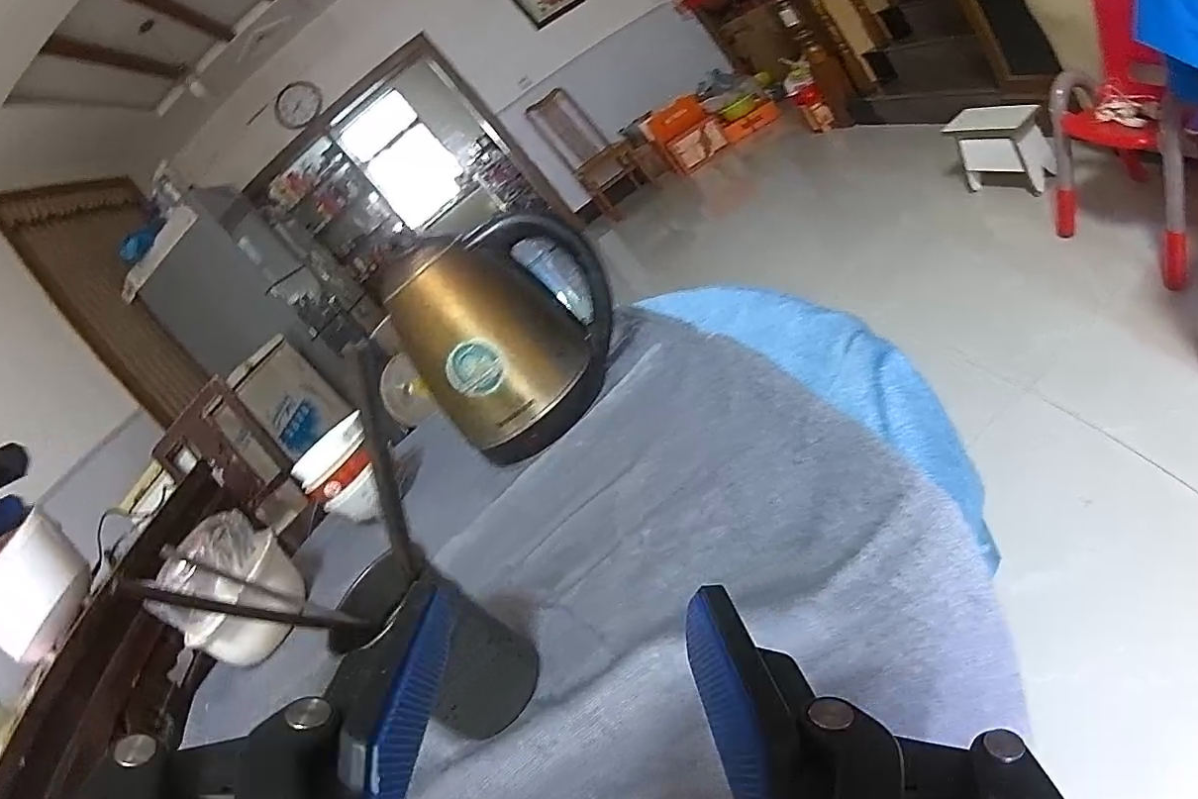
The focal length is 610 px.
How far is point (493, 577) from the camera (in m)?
0.450
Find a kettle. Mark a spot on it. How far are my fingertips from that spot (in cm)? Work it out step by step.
Where the fingertips would meet: pixel (565, 604), depth ≈ 12.9 cm
Kettle: pixel (503, 356), depth ≈ 52.6 cm
Ahead = object depth − fingertip depth = 52.6 − 12.9 = 39.7 cm
Right of the fingertips ≈ -5.1 cm
Down from the fingertips ≈ -10.6 cm
Distance = √(ahead² + right² + down²) = √(39.7² + (-5.1)² + (-10.6)²) = 41.4 cm
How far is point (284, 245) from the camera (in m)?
3.277
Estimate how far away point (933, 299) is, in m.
1.267
